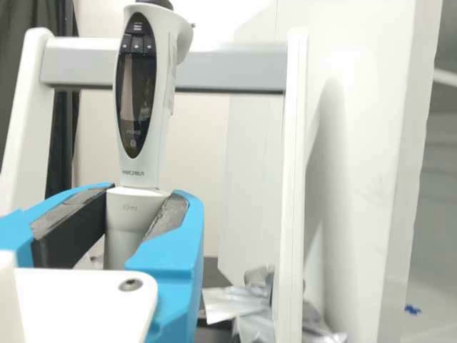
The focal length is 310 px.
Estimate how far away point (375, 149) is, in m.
0.278
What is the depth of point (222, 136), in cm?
113.1
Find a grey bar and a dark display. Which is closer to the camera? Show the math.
Grey bar: at (233, 68), depth ~ 30.8 cm
Dark display: at (137, 62), depth ~ 11.7 cm
Comparison: 11.7 < 30.8
Answer: dark display
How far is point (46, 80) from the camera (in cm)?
32.4
